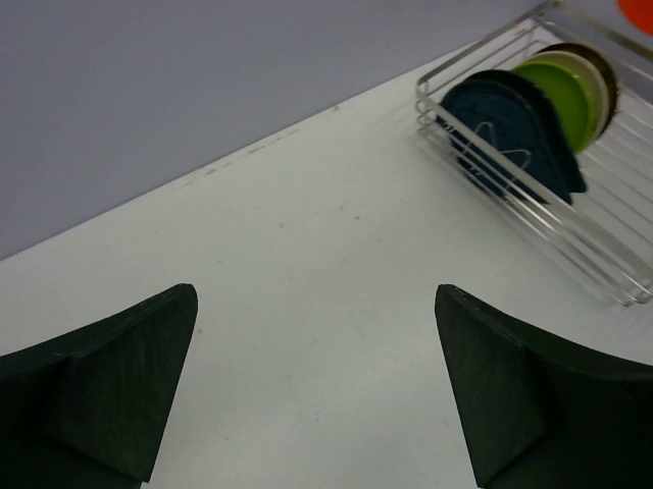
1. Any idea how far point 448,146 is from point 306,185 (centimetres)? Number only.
23.0
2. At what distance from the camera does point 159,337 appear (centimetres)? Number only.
11.9
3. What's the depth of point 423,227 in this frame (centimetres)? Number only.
55.3
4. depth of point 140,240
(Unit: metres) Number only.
0.557
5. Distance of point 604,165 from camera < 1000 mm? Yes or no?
Yes.
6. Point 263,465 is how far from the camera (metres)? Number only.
0.425
